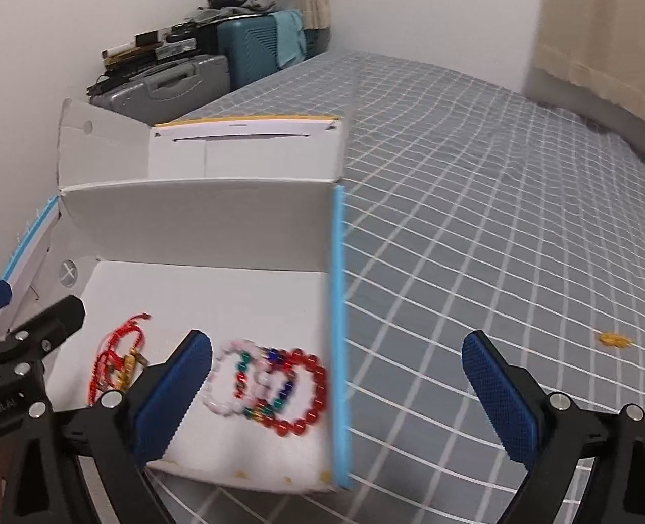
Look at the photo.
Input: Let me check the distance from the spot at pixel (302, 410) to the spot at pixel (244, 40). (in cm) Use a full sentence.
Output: Measured point to point, the spot at pixel (302, 410) and the spot at pixel (244, 40) are 107.8 centimeters apart.
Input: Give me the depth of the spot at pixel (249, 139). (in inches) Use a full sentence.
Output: The distance between the lens and the spot at pixel (249, 139) is 18.5 inches.
